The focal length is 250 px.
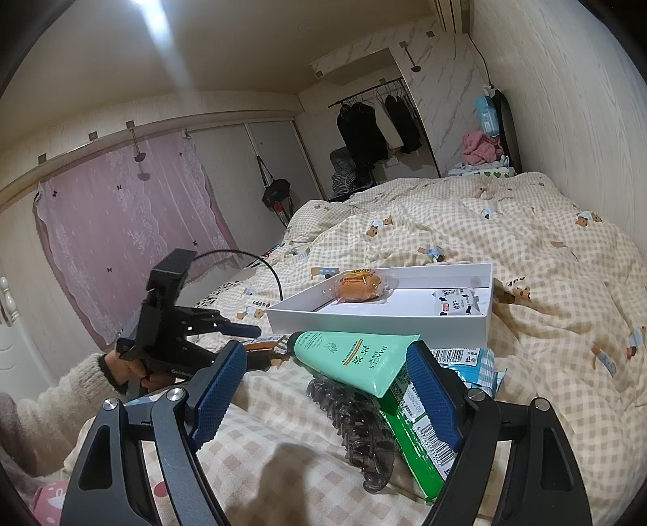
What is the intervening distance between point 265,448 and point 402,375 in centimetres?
10.1

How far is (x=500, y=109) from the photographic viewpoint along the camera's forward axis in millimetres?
974

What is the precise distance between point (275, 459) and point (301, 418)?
76mm

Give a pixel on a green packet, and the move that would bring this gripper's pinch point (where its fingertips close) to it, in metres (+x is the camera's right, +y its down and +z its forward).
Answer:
[416,441], offset (0.049, 0.055, -0.019)

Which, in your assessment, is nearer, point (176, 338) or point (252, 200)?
point (176, 338)

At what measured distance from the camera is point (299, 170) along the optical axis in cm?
276.8

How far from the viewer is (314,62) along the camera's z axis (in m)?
1.76

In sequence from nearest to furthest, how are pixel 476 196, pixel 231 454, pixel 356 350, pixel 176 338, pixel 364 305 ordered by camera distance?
pixel 231 454 → pixel 356 350 → pixel 176 338 → pixel 364 305 → pixel 476 196

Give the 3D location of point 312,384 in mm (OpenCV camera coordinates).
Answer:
(-11, 88, 192)

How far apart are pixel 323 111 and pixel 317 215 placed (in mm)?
2156

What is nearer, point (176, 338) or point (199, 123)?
point (176, 338)

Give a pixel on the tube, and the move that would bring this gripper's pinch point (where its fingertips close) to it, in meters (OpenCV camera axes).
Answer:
(359, 356), offset (0.024, 0.024, 0.053)

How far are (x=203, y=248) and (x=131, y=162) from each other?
0.90 m

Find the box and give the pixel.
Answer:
[384, 319]

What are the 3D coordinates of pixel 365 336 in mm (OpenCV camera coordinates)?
(32, 49, 199)

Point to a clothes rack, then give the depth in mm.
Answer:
[375, 121], 1975 mm

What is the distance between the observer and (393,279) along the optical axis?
406mm

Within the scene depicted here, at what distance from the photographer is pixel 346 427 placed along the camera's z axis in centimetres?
13.4

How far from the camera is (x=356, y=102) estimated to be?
216.2 centimetres

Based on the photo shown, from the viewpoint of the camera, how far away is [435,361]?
9.3 cm

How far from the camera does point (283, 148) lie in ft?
8.40

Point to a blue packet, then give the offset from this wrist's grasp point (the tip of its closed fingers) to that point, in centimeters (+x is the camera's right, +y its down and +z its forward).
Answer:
(469, 364), offset (9.3, 2.1, 0.9)

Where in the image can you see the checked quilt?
(545,283)
